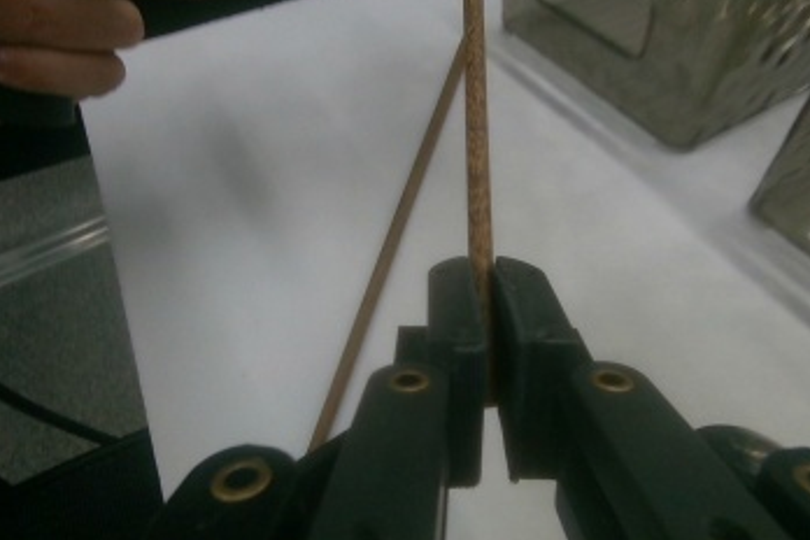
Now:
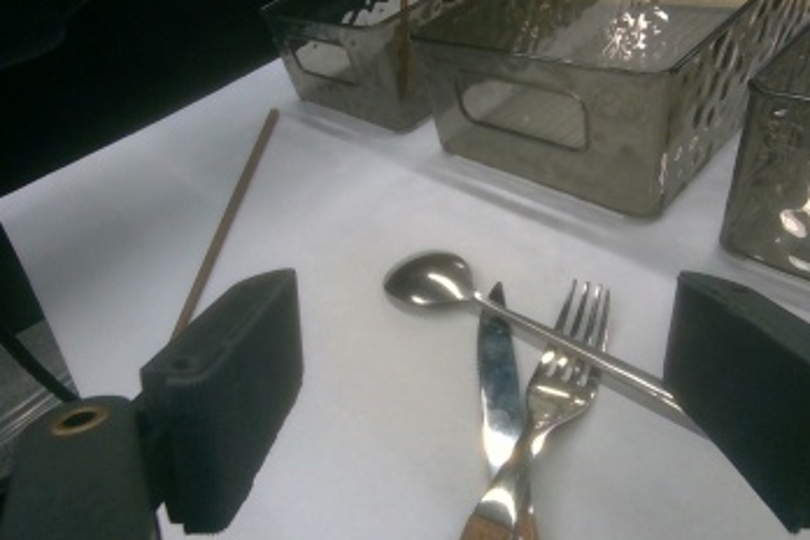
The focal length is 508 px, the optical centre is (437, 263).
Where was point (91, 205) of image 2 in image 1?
[204, 116]
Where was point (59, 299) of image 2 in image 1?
[151, 274]
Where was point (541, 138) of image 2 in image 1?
out of view
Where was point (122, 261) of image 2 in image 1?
[243, 239]
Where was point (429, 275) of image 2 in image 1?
hidden
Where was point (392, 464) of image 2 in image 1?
out of view
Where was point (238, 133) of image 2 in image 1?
[414, 60]
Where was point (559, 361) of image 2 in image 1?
out of view
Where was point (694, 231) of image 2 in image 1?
out of view
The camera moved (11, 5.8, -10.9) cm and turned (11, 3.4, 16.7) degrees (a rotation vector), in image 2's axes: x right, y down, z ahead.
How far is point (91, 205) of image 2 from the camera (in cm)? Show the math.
Match in image 1: (204, 116)
Lens distortion: small
Corrected for the turn = (204, 116) rotated by (-11, -3.4, -16.7) degrees = (154, 290)
Shift in y = 290 − 205 = 85 px
Pixels from centre = 290 − 263 = 27 px
Depth = (focal length × move down − pixels from centre × move ahead) / shift = (508 × 5.8 − 27 × (-10.9)) / 85 = (2946.4 − (-294.3)) / 85 = 3240.7 / 85 = 38.1 cm
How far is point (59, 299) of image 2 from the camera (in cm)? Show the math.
Match in image 1: (151, 274)
Lens distortion: small
Corrected for the turn = (151, 274) rotated by (-11, -3.4, -16.7) degrees = (129, 468)
Shift in y = 468 − 299 = 169 px
Pixels from centre = 468 − 263 = 205 px
Depth = (focal length × move down − pixels from centre × move ahead) / shift = (508 × 5.8 − 205 × (-10.9)) / 169 = (2946.4 − (-2234.5)) / 169 = 5180.9 / 169 = 30.7 cm
